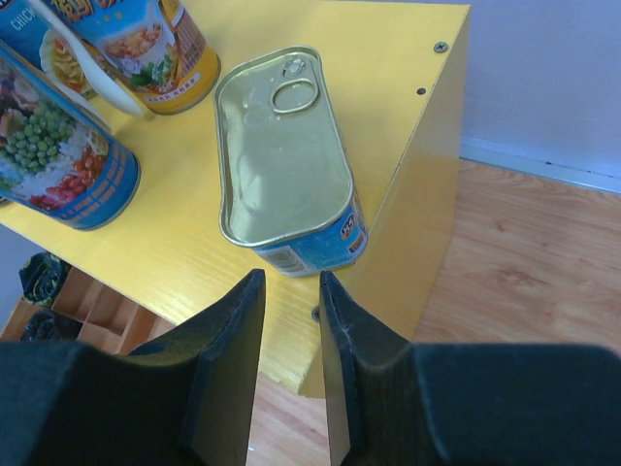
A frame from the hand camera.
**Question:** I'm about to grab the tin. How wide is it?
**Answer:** Around 5.3cm across.

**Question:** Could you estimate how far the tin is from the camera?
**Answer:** I'd say 15.5cm.

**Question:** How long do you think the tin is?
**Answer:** It's 10.8cm long.

